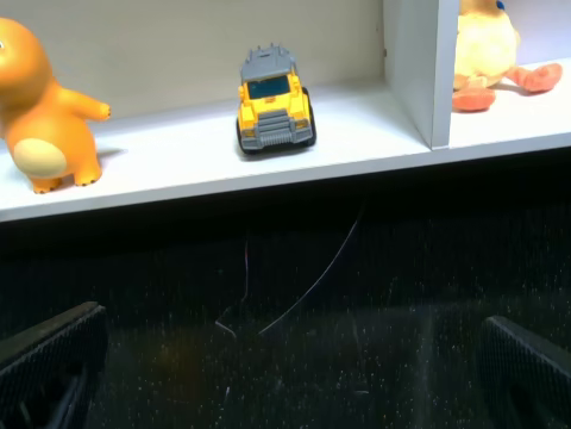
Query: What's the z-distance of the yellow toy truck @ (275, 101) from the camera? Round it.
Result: 31 centimeters
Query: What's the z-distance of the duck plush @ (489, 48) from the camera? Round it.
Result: 33 centimeters
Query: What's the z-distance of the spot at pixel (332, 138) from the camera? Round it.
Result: 33 centimeters
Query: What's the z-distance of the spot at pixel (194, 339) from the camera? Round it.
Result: 29 centimeters
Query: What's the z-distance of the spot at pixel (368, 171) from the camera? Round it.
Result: 29 centimeters
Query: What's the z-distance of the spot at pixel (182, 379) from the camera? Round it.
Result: 26 centimeters
